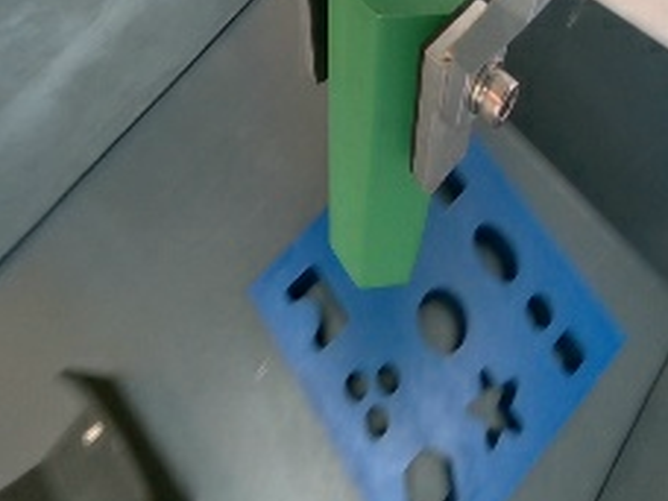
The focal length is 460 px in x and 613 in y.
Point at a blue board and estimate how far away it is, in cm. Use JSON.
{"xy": [440, 394], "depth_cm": 36.9}
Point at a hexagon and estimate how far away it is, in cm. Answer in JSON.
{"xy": [429, 481], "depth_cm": 39.7}
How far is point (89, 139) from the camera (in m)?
0.474
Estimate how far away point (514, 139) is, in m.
0.483
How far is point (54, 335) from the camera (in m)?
0.438
